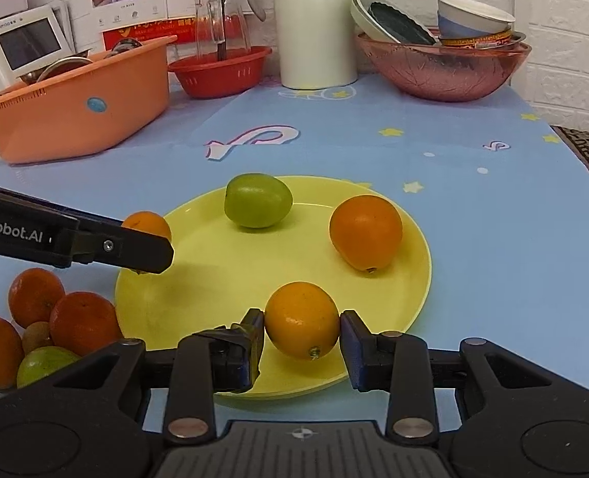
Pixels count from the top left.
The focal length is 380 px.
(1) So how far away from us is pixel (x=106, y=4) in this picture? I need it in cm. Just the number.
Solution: 65.0
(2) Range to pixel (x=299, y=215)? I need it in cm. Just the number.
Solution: 27.3
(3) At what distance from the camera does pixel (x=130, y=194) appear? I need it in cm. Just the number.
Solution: 34.0
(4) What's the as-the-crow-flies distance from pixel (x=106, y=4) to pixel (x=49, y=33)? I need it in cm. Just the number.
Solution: 17.0
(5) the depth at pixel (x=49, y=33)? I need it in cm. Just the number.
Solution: 66.9
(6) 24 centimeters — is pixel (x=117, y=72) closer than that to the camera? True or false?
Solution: False
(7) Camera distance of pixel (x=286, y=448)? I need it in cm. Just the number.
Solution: 5.2
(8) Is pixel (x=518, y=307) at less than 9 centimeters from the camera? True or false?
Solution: False
